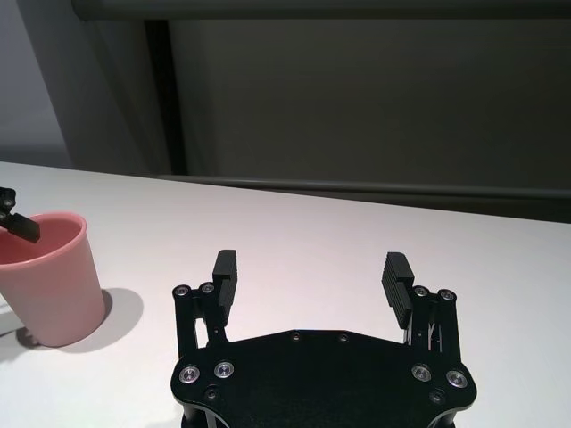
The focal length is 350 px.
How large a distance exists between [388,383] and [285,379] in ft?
0.096

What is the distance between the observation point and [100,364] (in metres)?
0.250

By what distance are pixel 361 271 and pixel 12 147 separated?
2.138 feet

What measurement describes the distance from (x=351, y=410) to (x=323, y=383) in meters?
0.011

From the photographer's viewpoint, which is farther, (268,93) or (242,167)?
(242,167)

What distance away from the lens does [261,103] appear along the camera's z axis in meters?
0.883

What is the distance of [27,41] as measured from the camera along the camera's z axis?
1.695ft

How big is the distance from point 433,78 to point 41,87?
0.783 metres

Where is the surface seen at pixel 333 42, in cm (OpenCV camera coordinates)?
(10.4, -39.9, 79.4)

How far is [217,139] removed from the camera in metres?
0.948

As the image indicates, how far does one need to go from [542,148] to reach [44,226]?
1.042m

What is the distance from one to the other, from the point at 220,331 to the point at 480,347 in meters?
0.223

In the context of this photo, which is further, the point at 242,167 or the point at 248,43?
the point at 242,167

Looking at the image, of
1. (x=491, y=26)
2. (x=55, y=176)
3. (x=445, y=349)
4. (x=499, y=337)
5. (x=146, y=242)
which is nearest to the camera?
(x=445, y=349)

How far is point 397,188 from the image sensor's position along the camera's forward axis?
2.558 feet

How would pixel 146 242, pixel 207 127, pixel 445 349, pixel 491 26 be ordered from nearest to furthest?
pixel 445 349
pixel 146 242
pixel 491 26
pixel 207 127

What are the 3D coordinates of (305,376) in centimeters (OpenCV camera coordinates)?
(0.5, 4.6, 10.1)

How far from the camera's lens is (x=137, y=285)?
320mm

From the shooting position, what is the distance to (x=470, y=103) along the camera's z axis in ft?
2.739

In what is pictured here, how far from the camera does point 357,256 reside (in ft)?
1.177

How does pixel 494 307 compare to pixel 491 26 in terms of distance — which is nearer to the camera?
pixel 494 307

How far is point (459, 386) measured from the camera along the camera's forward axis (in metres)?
0.101

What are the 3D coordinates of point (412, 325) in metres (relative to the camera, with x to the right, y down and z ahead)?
(0.048, 0.041, 0.134)
